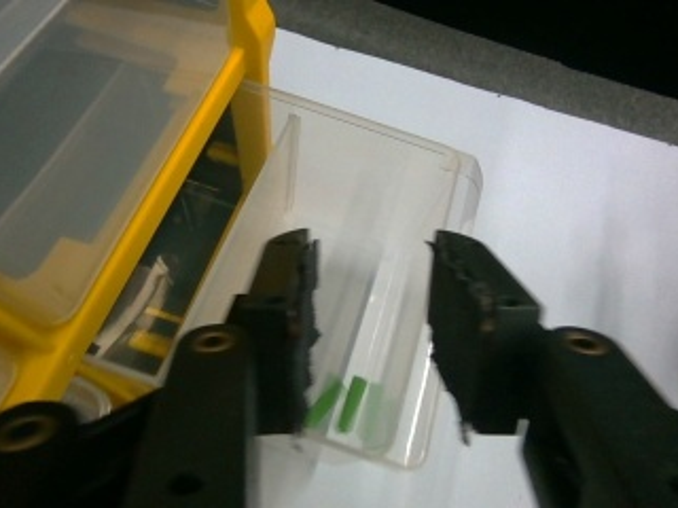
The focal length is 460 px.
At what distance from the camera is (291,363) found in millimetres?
79

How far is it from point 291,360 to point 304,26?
4.198ft

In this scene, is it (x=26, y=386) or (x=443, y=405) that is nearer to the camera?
(x=26, y=386)

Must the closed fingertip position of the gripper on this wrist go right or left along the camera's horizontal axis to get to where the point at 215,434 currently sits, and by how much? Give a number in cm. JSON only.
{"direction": "left", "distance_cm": 2.2}

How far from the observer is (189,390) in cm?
6.2

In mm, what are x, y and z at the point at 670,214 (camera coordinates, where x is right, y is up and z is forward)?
(218, 26, 305)

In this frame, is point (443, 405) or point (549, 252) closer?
point (443, 405)

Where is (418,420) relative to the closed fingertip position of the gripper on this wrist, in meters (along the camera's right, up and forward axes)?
(0.016, -0.040, 0.018)

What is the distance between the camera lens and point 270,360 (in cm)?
7.9

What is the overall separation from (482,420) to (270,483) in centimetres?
16.2

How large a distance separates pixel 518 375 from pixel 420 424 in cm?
6.4

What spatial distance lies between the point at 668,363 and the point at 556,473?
246 millimetres

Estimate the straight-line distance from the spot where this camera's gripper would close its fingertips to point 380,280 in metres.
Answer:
0.150

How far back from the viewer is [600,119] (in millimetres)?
1163

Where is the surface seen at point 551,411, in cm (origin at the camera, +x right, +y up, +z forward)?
(3.0, -2.3, 6.6)

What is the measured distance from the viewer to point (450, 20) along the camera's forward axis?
3.997 feet

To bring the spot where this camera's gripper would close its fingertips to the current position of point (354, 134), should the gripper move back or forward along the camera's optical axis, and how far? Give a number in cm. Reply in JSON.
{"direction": "forward", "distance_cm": 7.1}

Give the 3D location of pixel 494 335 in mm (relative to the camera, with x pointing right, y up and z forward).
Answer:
(25, -13, 74)

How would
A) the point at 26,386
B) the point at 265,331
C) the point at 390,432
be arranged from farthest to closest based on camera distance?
1. the point at 390,432
2. the point at 26,386
3. the point at 265,331

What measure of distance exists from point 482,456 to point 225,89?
20.2 centimetres

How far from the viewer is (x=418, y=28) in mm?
1237

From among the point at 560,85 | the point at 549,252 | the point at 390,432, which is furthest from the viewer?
the point at 560,85

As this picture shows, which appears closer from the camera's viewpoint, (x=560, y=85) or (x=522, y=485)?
(x=522, y=485)

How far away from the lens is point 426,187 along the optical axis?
20.0 cm

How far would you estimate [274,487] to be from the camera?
209 millimetres

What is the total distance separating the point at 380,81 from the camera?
0.333 m

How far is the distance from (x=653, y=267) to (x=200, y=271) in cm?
27.1
